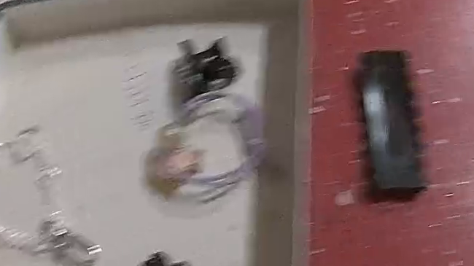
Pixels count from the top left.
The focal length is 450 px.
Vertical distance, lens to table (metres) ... 0.20
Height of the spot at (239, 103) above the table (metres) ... 0.00
